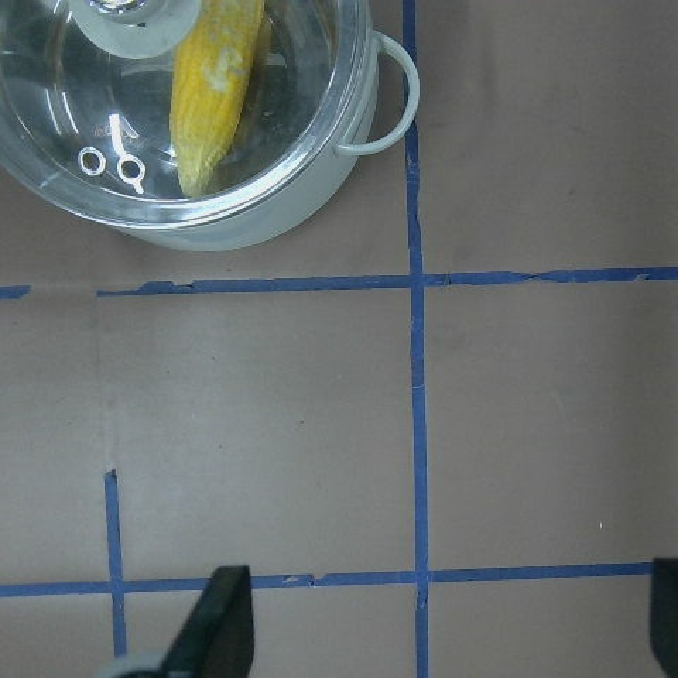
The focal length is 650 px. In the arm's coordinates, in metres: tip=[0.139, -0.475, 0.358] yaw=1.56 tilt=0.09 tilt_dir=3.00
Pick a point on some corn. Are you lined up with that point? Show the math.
Corn: pixel (215, 57)
Spot straight below the gripper: (410, 410)
Offset right in the picture: about -0.123 m
Offset up in the picture: about 0.237 m
Picture right, in the arm's axes = (cos(yaw), sin(yaw)) = (cos(1.56), sin(1.56)) = (0.011, 1.000)
Picture up, in the arm's axes = (-sin(yaw), cos(yaw)) = (-1.000, 0.011)
Move = offset right * picture right + offset up * picture up = -0.123 * (0.011, 1.000) + 0.237 * (-1.000, 0.011) = (-0.238, -0.120) m
New position = tip + move = (0.139, -0.475) + (-0.238, -0.120) = (-0.099, -0.595) m
Length of the move = sqrt((-0.238)^2 + (-0.120)^2) = 0.267 m
Lined up (within 0.02 m)? 0.267 >= 0.02, so no
